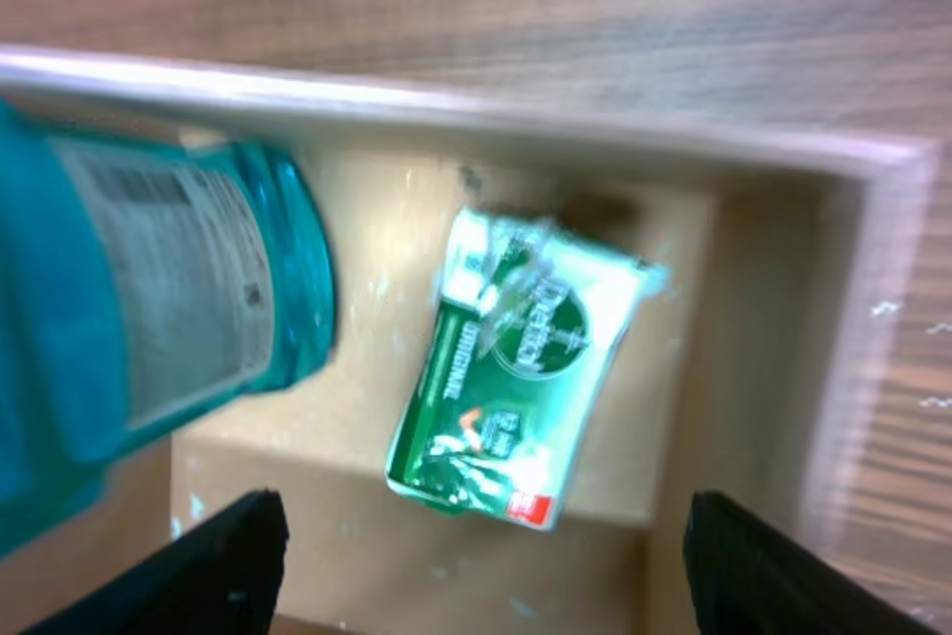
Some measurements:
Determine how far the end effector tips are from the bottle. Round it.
8 cm.

